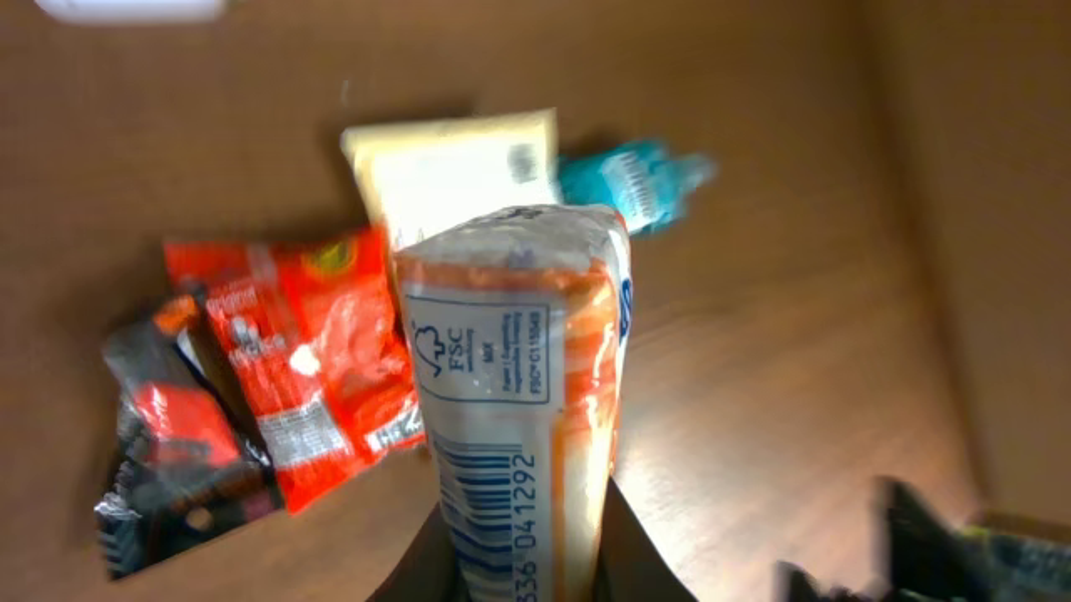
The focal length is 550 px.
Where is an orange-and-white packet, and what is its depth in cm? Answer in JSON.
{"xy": [514, 285], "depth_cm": 5.2}
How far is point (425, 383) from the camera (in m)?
0.059
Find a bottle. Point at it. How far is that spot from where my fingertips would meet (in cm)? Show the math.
Where the fingertips would meet: at (532, 494), depth ≈ 9.5 cm
Bottle: at (630, 178), depth ≈ 41.4 cm
Ahead = object depth - fingertip depth = 41.4 - 9.5 = 31.9 cm
Right of the fingertips ≈ 7.1 cm
Down from the fingertips ≈ -12.8 cm
Distance = √(ahead² + right² + down²) = √(31.9² + 7.1² + (-12.8)²) = 35.1 cm
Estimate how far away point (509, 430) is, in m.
0.058
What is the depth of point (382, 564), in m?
0.336
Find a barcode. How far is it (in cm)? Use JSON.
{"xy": [474, 462], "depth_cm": 6.0}
